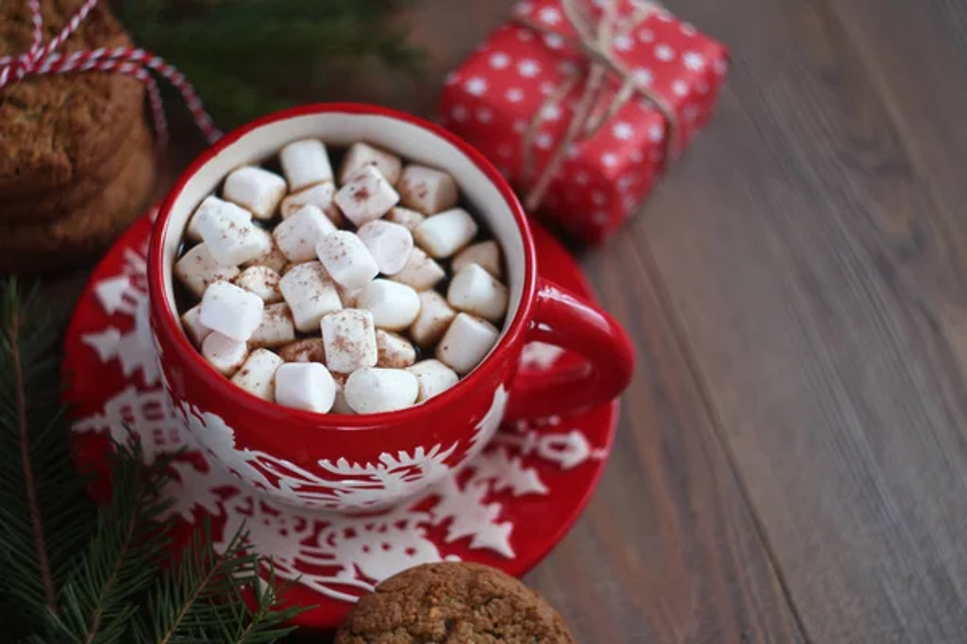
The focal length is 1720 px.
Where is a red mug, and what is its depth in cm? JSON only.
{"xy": [381, 437], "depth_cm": 42.2}
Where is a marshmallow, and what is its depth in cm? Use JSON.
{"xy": [231, 235], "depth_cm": 43.9}
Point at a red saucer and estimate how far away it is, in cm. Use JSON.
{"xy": [307, 541], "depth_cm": 46.3}
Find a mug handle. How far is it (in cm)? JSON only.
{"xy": [582, 340], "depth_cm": 45.2}
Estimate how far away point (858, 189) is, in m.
0.561
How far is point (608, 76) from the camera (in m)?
0.537
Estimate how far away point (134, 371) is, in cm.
48.7
